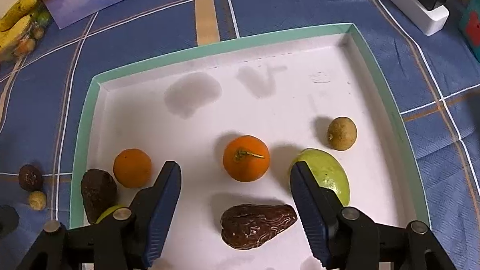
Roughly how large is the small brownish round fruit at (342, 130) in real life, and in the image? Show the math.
Real size ≈ 2.7 cm
Endpoints: (342, 116), (342, 151)
Size in the image = 151 - 116 = 35 px
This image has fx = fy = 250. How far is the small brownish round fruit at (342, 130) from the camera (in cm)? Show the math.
Distance = focal length · real size / size in the image = 250 · 2.7 / 35 = 19.3 cm
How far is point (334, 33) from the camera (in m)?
0.23
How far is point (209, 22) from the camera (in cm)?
28.4
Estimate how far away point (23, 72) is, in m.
0.35
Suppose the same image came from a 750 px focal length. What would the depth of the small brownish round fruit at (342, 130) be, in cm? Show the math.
Distance = focal length · real size / size in the image = 750 · 2.7 / 35 = 57.9 cm
